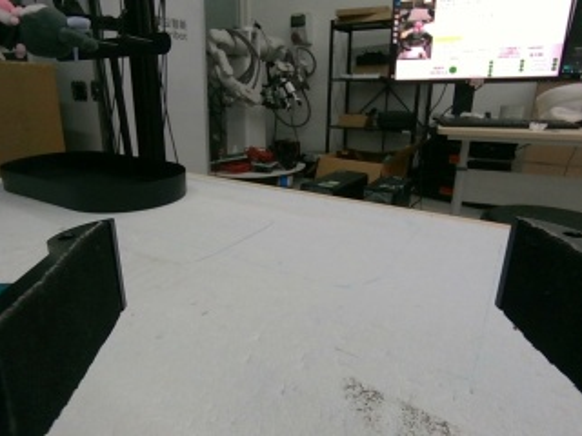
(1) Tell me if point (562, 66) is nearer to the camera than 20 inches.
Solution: No
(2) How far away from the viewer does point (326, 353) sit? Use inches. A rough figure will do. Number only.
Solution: 8
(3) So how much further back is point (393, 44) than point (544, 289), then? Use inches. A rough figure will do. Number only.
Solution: 61
